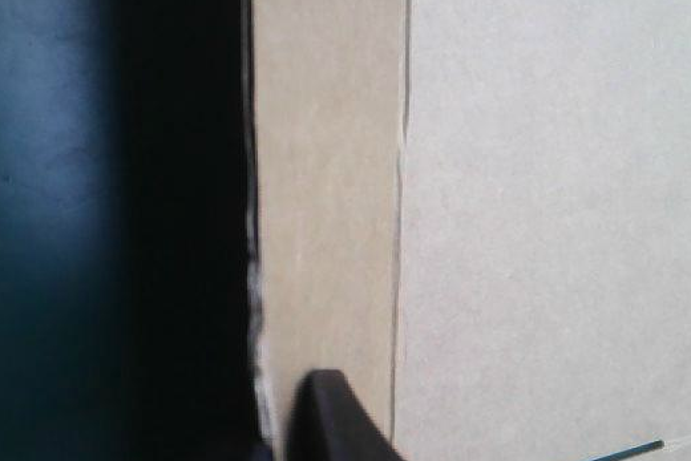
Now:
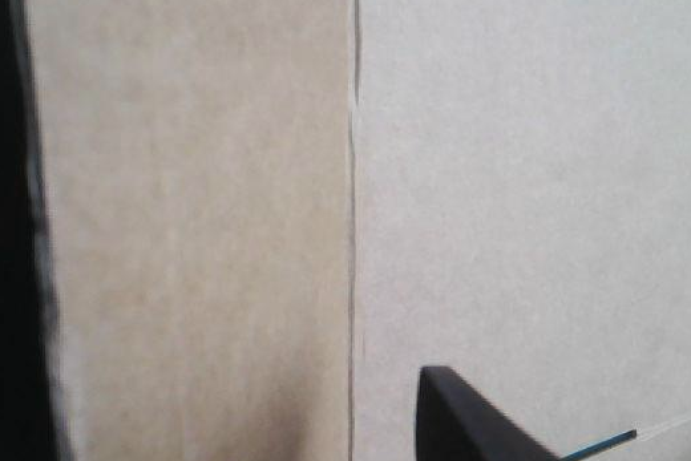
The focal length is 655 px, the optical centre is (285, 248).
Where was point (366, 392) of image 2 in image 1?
[406, 390]
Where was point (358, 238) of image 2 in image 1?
[403, 256]
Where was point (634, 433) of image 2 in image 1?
[660, 444]
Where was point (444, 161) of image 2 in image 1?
[483, 191]
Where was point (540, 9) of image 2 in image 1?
[575, 57]
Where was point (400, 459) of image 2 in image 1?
[435, 450]
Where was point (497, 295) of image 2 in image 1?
[529, 310]
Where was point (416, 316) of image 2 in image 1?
[453, 326]
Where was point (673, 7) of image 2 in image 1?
out of view
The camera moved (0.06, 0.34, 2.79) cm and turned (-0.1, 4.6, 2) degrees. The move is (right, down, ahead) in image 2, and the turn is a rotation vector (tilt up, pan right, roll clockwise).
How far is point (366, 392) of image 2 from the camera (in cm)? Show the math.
In image 1: (406, 390)
Lens distortion: small
Without the rotation = (406, 390) rotated by (0.1, -4.6, -2) degrees = (357, 384)
Shift in x = 357 − 366 = -9 px, too small to triangulate
Depth by eye ≈ 17.0 cm
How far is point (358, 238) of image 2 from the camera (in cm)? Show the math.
In image 1: (403, 256)
Lens distortion: small
Without the rotation = (403, 256) rotated by (0.1, -4.6, -2) degrees = (350, 252)
Shift in y = 252 − 238 = 14 px
Pixels from centre = 252 − 248 = 4 px
Depth = (focal length × move down − pixels from centre × move ahead) / shift = (655 × 0.34 − 4 × 2.79) / 14 = (222.7 − 11.16) / 14 = 211.54 / 14 = 15.1 cm
